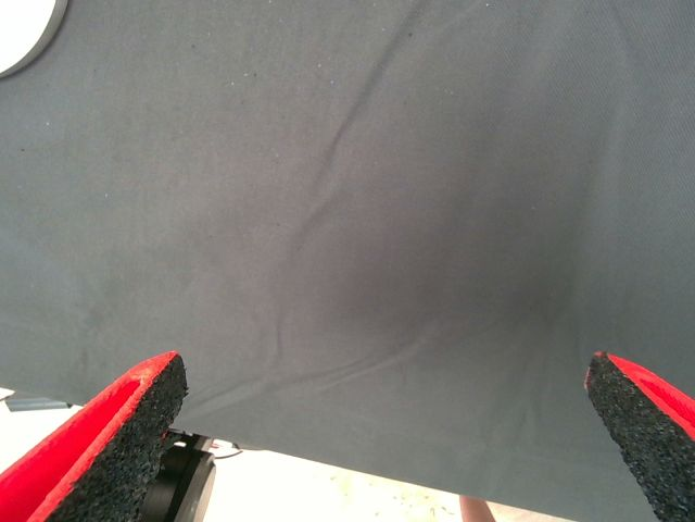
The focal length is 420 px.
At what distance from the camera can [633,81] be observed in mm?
183

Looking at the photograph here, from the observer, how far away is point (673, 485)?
7.2cm

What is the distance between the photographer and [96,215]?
0.719 feet

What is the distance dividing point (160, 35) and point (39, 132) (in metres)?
0.080

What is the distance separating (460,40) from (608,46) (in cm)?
6.3

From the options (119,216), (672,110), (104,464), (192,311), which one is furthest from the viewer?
(192,311)

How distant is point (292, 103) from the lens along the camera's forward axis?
0.636ft

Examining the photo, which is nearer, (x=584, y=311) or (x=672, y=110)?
(x=672, y=110)

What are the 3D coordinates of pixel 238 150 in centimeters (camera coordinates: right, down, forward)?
(-5.5, -5.7, 20.3)

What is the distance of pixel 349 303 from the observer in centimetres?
23.4

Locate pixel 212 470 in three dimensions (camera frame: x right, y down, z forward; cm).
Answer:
(-18.7, 27.3, 56.3)

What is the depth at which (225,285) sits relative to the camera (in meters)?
0.233

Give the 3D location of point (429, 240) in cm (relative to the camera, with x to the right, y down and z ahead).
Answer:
(4.1, -1.4, 21.7)

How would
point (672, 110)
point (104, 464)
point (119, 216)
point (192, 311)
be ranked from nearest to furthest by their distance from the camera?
point (104, 464) → point (672, 110) → point (119, 216) → point (192, 311)

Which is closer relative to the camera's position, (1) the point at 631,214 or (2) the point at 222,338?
(1) the point at 631,214

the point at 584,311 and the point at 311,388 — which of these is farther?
the point at 311,388

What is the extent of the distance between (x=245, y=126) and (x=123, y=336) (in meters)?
0.147

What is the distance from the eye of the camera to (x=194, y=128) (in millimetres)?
200

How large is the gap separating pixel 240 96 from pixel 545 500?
0.317 meters

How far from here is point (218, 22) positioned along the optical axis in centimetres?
18.2

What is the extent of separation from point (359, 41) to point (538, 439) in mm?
252

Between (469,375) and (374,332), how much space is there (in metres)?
0.064

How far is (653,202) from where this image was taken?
0.203 metres
